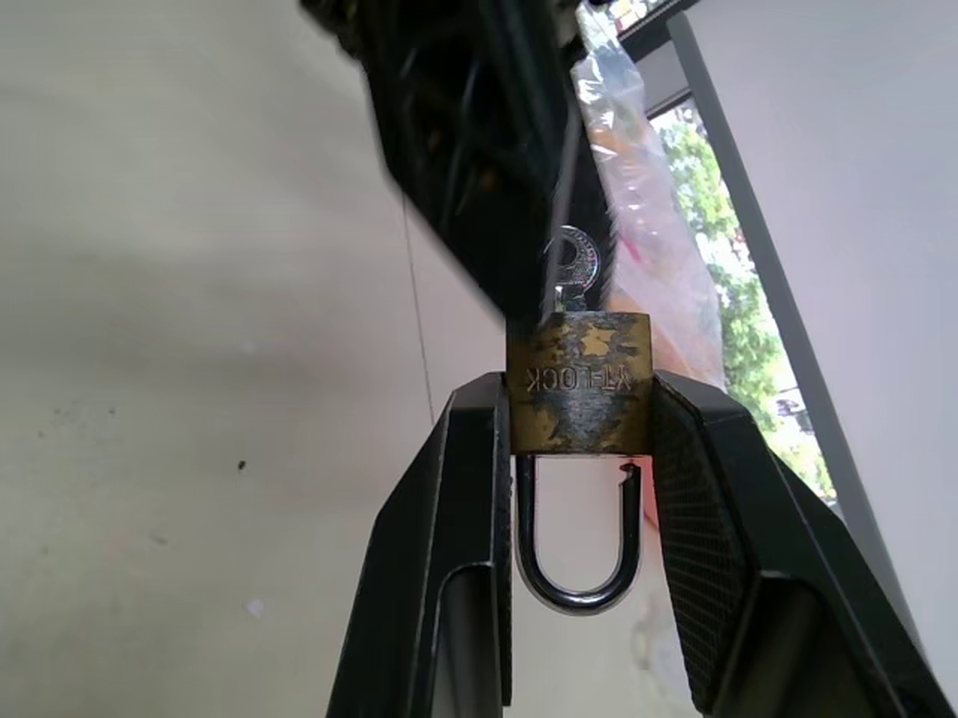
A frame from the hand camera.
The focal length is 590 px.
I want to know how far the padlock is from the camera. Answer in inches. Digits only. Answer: 3.7
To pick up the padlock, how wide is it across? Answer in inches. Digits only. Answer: 0.9
